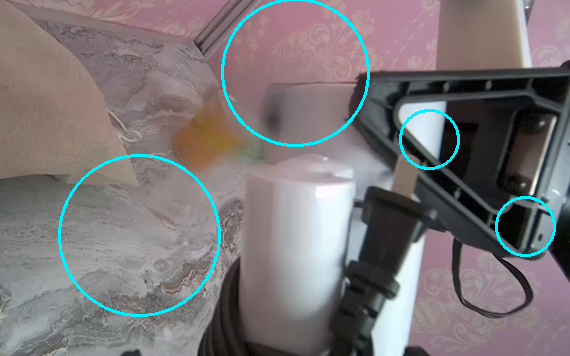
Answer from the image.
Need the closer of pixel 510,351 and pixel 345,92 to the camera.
pixel 345,92
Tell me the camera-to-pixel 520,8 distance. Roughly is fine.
about 15 cm
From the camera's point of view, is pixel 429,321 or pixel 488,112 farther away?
pixel 429,321
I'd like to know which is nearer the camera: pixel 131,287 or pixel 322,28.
pixel 131,287
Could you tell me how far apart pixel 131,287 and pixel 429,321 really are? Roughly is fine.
about 63 cm
